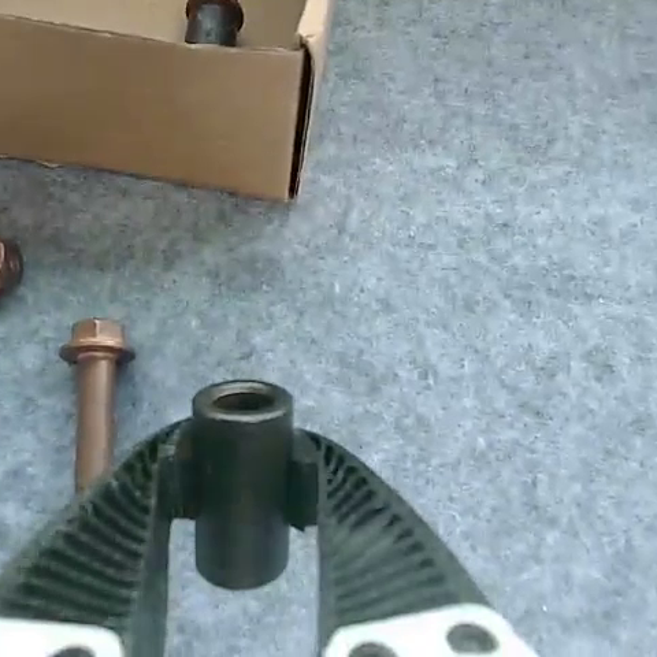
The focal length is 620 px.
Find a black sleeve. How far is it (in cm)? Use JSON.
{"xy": [240, 500], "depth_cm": 11.3}
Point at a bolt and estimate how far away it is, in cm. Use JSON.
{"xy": [93, 397], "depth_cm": 16.8}
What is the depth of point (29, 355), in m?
0.181
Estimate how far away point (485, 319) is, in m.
0.195
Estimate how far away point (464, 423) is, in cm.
18.1
